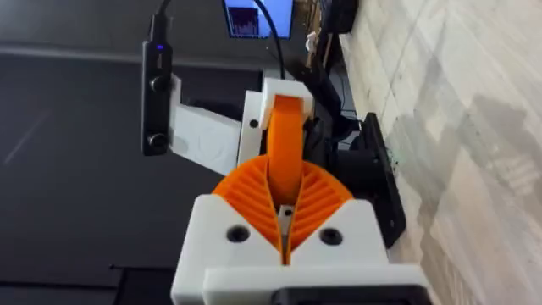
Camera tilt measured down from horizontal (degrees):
2 deg
